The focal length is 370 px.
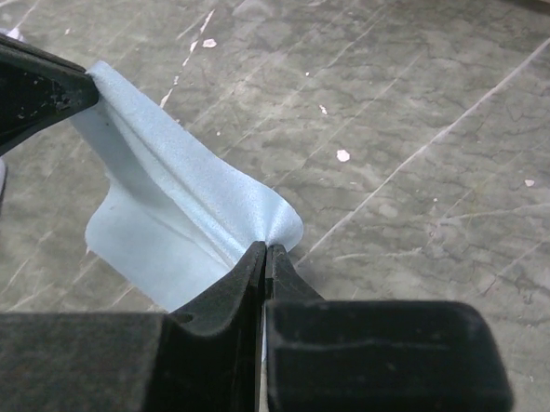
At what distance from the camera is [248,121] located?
8.69 inches

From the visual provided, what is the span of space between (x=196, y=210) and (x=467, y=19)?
0.184 m

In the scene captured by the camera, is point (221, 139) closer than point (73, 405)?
No

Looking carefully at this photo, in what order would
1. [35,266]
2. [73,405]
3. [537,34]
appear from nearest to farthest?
[73,405]
[537,34]
[35,266]

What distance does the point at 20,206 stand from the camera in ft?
0.798

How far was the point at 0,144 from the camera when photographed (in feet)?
0.466

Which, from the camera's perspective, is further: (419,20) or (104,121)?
(419,20)

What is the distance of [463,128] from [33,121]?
206 mm

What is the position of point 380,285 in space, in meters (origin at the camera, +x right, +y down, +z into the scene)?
(0.056, 0.042, 0.194)

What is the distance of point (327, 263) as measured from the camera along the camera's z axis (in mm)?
201

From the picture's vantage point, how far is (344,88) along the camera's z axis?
0.212 m

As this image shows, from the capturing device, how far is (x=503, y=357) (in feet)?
0.587

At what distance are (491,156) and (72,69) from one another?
0.679 ft

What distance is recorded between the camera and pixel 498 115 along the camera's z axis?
0.637 feet

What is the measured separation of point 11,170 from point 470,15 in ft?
0.998

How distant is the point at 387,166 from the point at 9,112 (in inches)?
6.90

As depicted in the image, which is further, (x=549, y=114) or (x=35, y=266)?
(x=35, y=266)

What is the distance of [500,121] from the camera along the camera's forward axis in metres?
0.194

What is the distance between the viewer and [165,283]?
0.711 feet

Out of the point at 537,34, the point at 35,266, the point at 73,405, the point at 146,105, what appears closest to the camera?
the point at 73,405

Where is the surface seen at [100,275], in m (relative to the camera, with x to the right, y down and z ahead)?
(-0.108, 0.043, 0.226)

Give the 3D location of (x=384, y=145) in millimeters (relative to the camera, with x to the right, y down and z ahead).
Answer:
(61, -34, 204)

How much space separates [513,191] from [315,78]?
0.411 feet
